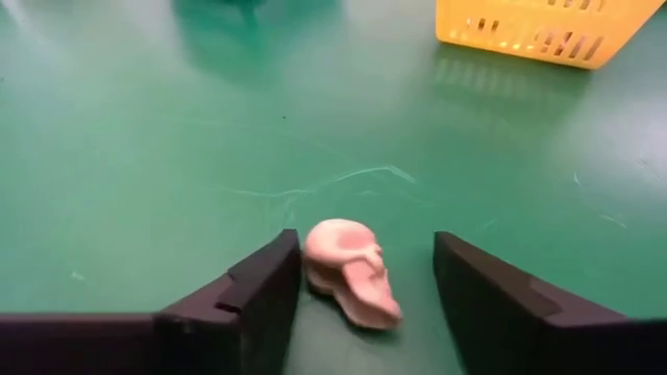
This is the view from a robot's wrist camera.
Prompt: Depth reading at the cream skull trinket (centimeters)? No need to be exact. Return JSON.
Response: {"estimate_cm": 9}

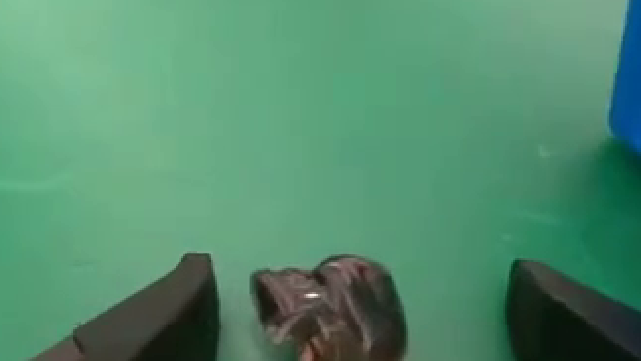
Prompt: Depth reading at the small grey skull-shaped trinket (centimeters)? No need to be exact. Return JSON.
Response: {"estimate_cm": 10}

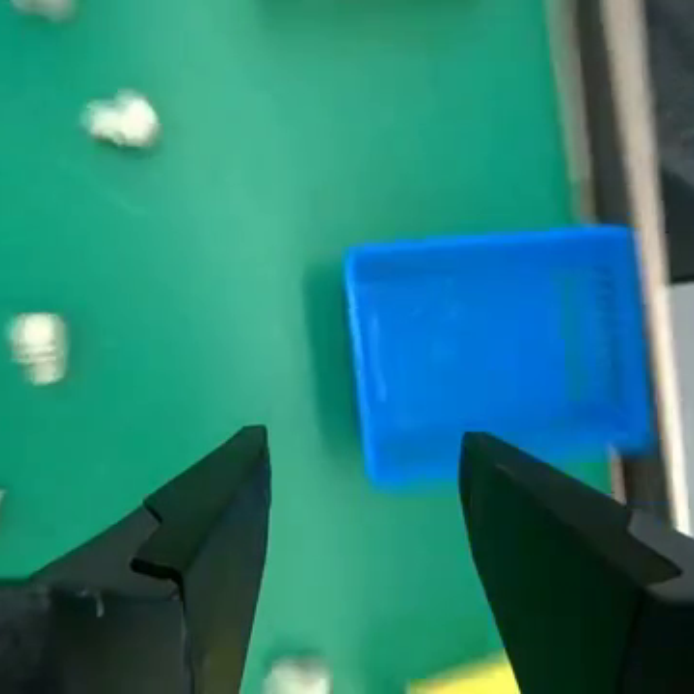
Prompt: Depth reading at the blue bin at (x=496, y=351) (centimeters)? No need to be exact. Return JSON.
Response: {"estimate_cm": 35}

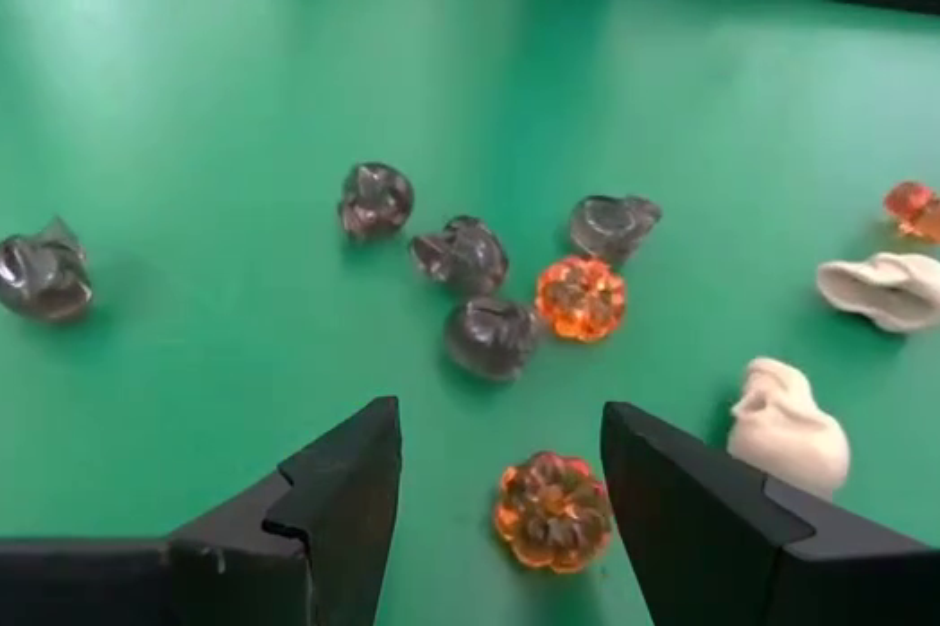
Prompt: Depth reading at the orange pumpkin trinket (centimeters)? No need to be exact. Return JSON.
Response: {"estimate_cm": 11}

